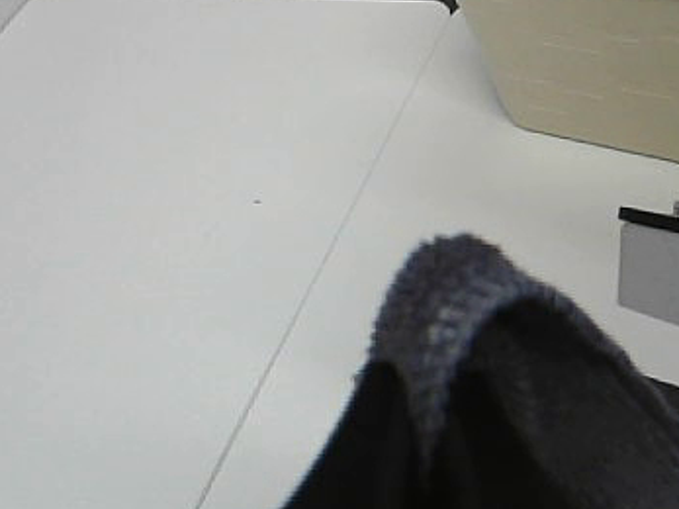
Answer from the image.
Query: 470 millimetres: is the spot at pixel [22, 57] farther than that from the camera? Reply YES or NO.
Result: YES
Query: From the camera's viewpoint, is the spot at pixel [548, 243] closer in than the spot at pixel [222, 210]? Reply YES or NO.
Result: YES
Query: Looking at this photo, is the spot at pixel [175, 20] or the spot at pixel [147, 392] farther from where the picture was taken?
Result: the spot at pixel [175, 20]
